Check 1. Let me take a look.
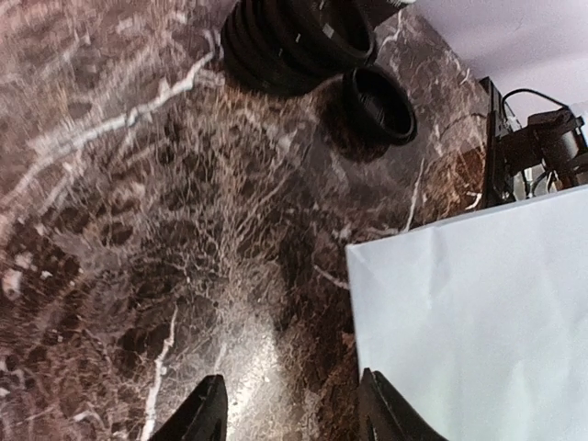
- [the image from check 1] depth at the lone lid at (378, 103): 11.2 inches
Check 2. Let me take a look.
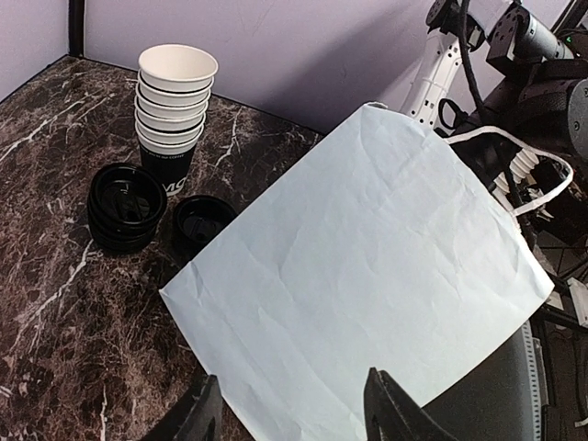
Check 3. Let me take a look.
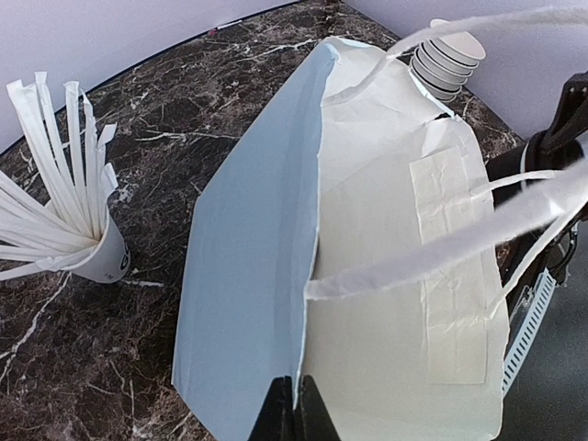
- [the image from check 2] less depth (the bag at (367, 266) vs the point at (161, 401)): the bag at (367, 266)
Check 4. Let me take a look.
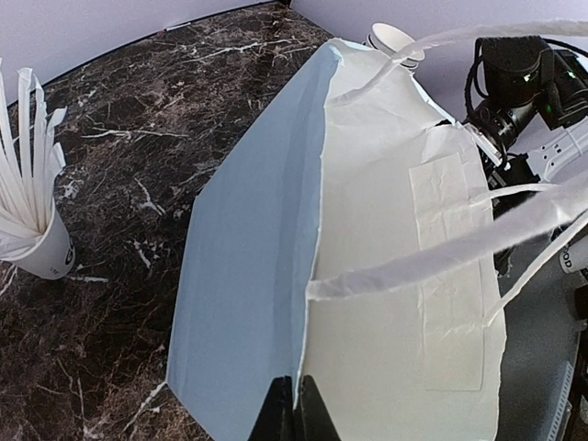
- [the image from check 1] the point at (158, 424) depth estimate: 5.7 inches
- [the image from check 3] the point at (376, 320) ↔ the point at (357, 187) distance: 4.0 inches
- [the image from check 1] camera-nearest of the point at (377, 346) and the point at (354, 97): the point at (377, 346)
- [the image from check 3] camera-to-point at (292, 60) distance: 21.7 inches
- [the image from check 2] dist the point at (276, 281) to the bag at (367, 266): 2.7 inches
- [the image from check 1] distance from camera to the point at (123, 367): 5.7 inches
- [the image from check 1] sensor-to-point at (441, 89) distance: 14.7 inches
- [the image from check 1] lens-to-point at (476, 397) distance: 4.8 inches
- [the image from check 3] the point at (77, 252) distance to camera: 10.2 inches
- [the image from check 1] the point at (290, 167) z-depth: 8.9 inches
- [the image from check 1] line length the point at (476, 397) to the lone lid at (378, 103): 10.3 inches
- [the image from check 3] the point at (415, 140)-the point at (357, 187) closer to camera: the point at (415, 140)
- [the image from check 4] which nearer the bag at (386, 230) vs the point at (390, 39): the bag at (386, 230)
